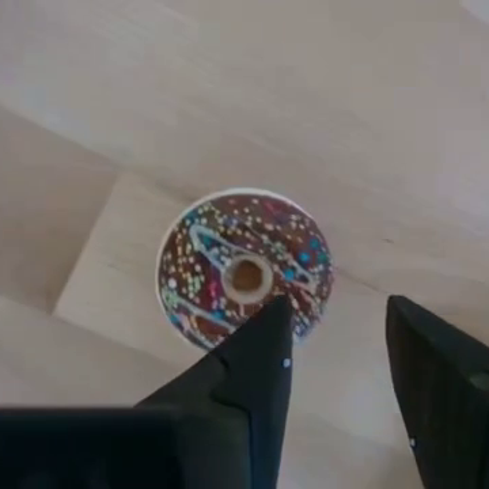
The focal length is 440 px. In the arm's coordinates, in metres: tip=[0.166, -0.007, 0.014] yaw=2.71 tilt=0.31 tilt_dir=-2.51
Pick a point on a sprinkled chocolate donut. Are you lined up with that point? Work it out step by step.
Sprinkled chocolate donut: pixel (245, 256)
Going straight down, the gripper lands at: (328, 298)
Gap right in the image ≈ -0.024 m
Gap up in the image ≈ 0.013 m
Image right, in the arm's axes = (cos(yaw), sin(yaw)) = (cos(2.71), sin(2.71)) = (-0.908, 0.418)
Image up, in the arm's axes = (-sin(yaw), cos(yaw)) = (-0.418, -0.908)
Move = gap right × image right + gap up × image up = -0.024 × (-0.908, 0.418) + 0.013 × (-0.418, -0.908) = (0.016, -0.022) m
Goal = tip + move = (0.166, -0.007) + (0.016, -0.022) = (0.182, -0.029) m
Length of the move = √(0.016² + (-0.022)²) = 0.027 m
Lined up (within 0.02 m)? 0.027 ≥ 0.02, so no
